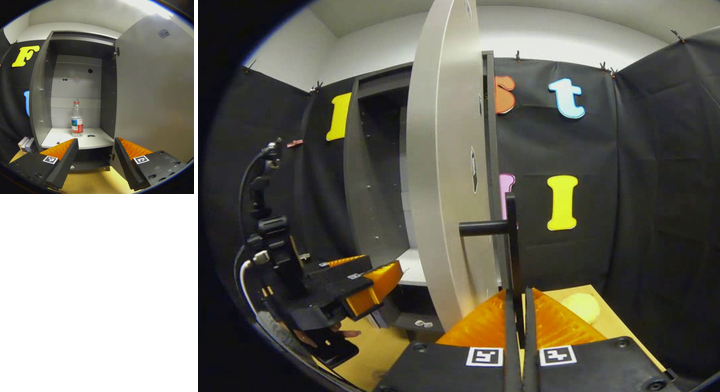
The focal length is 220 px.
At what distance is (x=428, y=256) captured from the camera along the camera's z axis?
0.377 ft

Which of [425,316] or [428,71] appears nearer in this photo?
[428,71]

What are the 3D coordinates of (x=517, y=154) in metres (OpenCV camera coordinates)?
(0.245, -0.205, 0.866)

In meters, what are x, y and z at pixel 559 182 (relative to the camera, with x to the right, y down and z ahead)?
(0.440, -0.071, 0.858)

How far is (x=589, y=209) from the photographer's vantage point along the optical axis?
84.9 centimetres

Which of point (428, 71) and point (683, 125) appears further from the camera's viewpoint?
point (683, 125)

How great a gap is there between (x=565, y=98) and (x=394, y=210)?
2.985 feet

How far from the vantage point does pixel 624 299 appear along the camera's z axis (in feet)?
2.323

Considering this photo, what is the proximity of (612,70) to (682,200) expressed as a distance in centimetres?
89.9

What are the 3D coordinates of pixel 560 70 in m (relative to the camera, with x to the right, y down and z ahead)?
(0.460, -0.730, 0.803)

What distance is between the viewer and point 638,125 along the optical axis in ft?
2.098

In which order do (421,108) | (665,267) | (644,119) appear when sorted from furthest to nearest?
(644,119) > (665,267) > (421,108)

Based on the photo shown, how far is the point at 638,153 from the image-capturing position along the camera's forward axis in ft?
2.181

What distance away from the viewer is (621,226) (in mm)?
799

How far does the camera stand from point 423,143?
0.108 m

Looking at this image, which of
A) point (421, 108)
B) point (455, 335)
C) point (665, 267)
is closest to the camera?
point (455, 335)

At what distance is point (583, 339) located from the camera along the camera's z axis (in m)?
0.059

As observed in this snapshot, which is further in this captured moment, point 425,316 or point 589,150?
point 589,150

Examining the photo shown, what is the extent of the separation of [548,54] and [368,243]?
49.57 inches

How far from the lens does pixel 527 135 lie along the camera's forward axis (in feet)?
2.799

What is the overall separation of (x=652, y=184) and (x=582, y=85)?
2.149 ft

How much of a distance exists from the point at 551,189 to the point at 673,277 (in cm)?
70.1

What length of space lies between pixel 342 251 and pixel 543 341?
3.599 ft
